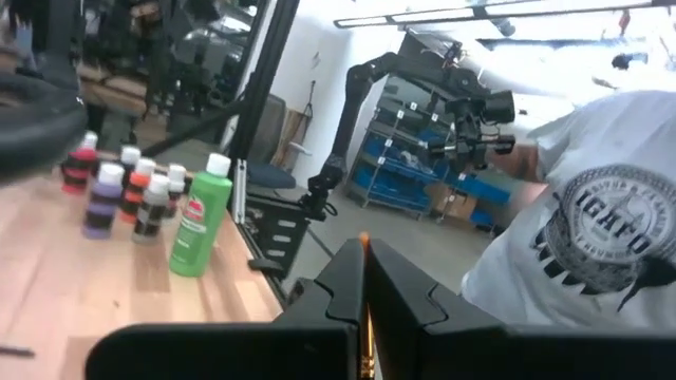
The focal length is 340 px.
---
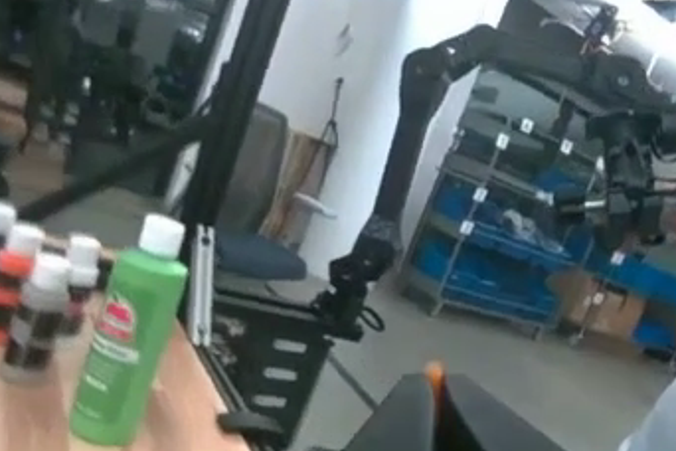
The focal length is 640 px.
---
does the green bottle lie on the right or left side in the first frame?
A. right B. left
B
